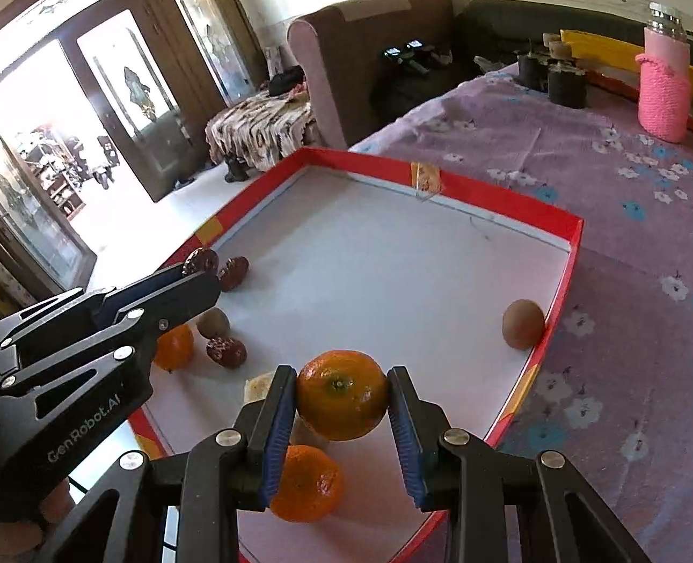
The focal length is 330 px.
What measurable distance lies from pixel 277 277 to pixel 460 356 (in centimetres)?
13.5

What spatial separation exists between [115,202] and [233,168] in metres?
2.039

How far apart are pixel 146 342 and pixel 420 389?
126mm

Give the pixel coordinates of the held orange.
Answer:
[343,393]

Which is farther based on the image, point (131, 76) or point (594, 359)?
point (131, 76)

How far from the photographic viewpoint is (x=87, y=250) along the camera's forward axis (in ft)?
7.240

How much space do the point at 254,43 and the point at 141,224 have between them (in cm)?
206.5

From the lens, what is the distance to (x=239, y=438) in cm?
7.5

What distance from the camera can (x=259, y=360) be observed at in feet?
0.622

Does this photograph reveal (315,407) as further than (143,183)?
No

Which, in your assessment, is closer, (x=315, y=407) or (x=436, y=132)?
(x=315, y=407)

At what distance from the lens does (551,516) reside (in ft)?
0.152

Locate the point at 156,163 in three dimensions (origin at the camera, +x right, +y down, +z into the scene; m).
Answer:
(-1.698, -1.071, 2.485)

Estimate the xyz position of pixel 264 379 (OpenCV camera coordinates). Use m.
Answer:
(-0.042, 0.050, 0.161)

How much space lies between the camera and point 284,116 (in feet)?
5.543

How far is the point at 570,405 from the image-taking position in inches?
5.17

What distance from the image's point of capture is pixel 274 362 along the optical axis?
0.611 feet

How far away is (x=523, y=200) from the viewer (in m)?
0.194
